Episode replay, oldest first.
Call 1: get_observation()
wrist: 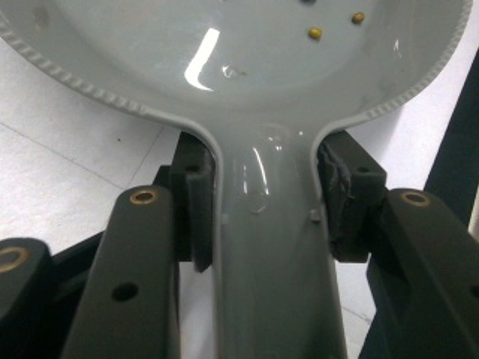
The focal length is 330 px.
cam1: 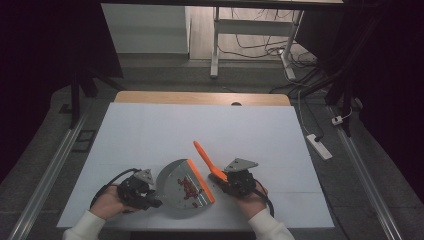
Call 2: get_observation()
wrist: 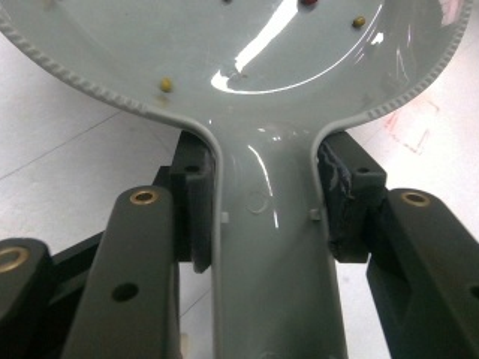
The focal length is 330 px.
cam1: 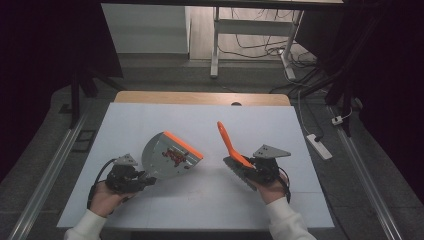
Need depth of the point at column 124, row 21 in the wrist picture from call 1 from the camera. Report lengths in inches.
4
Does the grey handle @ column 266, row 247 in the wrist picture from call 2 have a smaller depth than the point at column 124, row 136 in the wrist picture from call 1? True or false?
true
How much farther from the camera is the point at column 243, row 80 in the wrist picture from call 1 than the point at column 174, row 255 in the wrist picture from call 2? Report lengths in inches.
2
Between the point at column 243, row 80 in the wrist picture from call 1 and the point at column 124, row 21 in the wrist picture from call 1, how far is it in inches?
2
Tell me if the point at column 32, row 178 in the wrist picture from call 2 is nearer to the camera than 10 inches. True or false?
true
